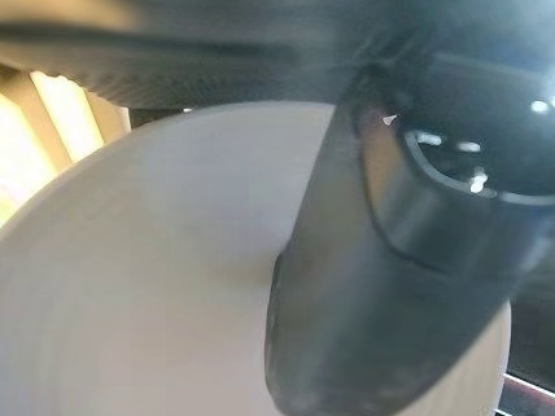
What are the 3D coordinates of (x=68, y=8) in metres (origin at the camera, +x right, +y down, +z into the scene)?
(-0.041, -0.039, 0.077)

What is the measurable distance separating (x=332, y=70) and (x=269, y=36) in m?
0.014

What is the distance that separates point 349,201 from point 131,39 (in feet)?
0.159

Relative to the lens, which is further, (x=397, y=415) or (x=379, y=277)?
(x=397, y=415)

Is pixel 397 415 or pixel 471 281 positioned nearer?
pixel 471 281

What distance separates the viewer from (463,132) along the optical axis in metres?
0.068

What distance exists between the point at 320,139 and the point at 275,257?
1.05 inches

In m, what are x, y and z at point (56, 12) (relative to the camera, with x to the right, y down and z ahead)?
(-0.041, -0.036, 0.073)

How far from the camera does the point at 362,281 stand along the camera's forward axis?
0.062 metres

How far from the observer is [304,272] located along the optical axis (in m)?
0.073

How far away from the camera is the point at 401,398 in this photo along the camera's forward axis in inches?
3.11

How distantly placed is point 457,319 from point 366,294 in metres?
0.018

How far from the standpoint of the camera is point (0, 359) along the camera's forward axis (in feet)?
0.200

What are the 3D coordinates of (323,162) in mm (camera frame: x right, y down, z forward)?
(8, -8, 69)

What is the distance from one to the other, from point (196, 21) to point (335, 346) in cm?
6.6

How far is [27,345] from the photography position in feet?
0.212

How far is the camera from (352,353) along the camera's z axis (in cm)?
7.0

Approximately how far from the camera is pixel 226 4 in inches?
4.32

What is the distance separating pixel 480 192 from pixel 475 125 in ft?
0.047

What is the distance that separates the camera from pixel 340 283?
0.065 m
